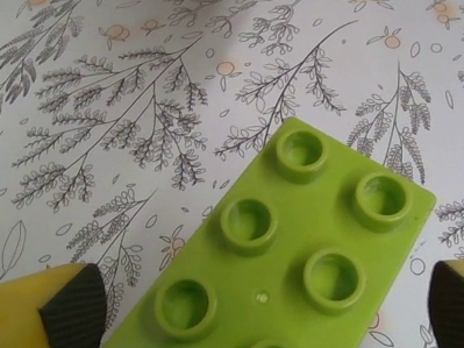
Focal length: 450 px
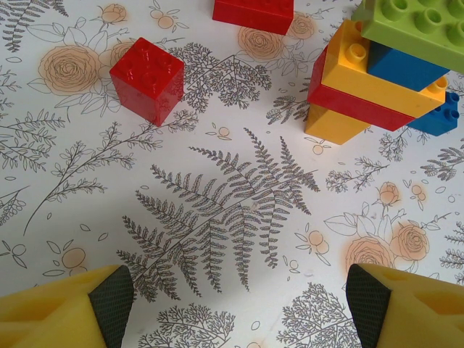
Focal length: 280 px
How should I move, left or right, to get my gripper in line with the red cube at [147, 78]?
left
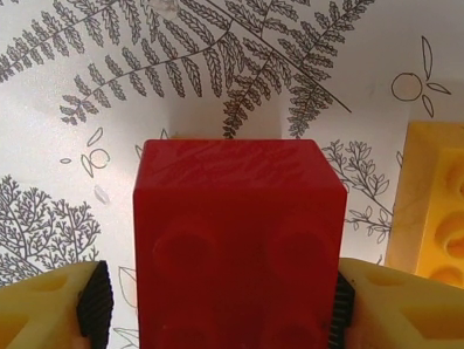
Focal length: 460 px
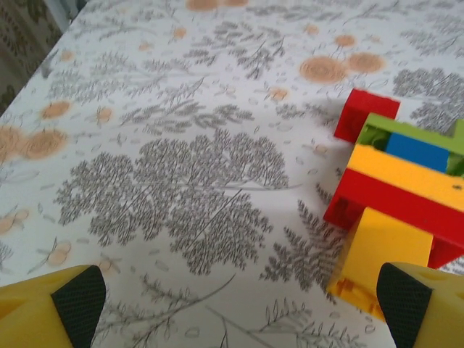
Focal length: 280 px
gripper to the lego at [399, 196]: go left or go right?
right
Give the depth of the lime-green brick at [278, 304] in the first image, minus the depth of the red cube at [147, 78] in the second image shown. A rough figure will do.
-0.09 m
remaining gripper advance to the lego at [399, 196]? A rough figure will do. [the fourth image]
about 0.06 m
